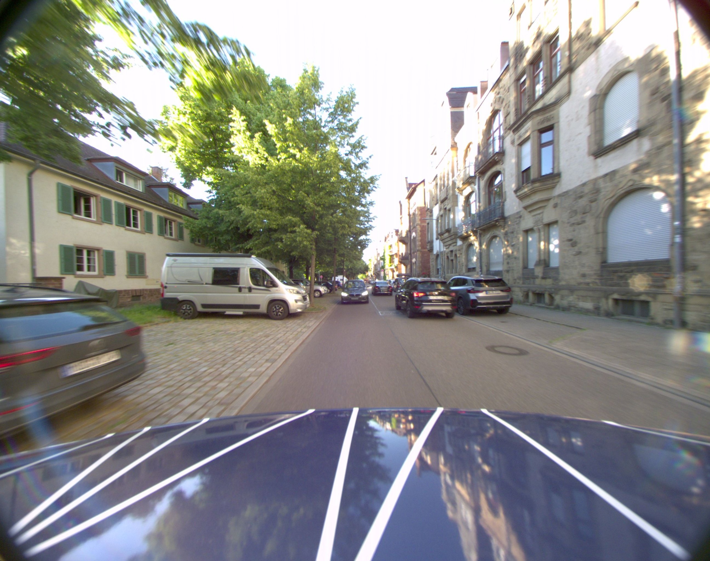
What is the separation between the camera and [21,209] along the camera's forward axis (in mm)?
10053

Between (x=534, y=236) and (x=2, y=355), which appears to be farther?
(x=534, y=236)

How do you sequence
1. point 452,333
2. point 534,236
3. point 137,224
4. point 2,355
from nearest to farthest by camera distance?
point 2,355
point 452,333
point 534,236
point 137,224

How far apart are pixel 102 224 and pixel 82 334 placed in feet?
49.9

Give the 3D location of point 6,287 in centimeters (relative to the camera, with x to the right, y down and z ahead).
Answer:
(-1215, 16, 866)

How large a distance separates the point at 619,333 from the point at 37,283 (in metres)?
20.9

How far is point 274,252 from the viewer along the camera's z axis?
476 inches

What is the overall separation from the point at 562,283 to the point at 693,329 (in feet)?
13.4

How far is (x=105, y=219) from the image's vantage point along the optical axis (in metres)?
13.3

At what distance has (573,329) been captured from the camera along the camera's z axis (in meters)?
7.40

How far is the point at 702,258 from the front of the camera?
19.0 feet

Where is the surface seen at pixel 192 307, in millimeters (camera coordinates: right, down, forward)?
(-6098, 902, 9307)

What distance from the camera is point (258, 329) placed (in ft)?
27.0

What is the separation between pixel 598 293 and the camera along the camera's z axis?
8.32m

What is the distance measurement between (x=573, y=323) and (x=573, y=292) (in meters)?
1.69

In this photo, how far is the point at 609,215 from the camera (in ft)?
26.4

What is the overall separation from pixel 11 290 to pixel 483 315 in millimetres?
18946

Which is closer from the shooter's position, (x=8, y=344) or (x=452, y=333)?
(x=8, y=344)

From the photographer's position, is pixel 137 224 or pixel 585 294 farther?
pixel 137 224

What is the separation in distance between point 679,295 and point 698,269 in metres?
0.70

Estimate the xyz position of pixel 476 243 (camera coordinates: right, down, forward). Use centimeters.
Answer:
(824, -269, 1708)

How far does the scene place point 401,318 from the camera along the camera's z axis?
33.2 ft

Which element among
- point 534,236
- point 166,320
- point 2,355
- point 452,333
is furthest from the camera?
point 534,236
